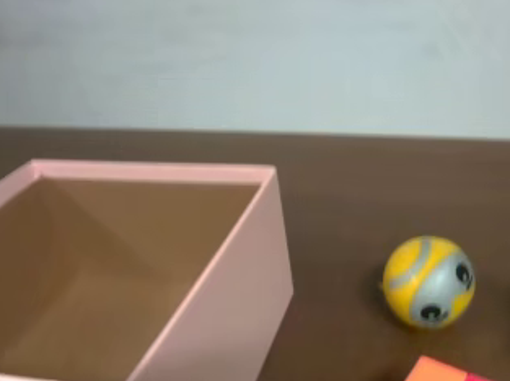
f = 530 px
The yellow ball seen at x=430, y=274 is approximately 56 mm in width.
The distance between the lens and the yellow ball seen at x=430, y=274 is 319 mm.
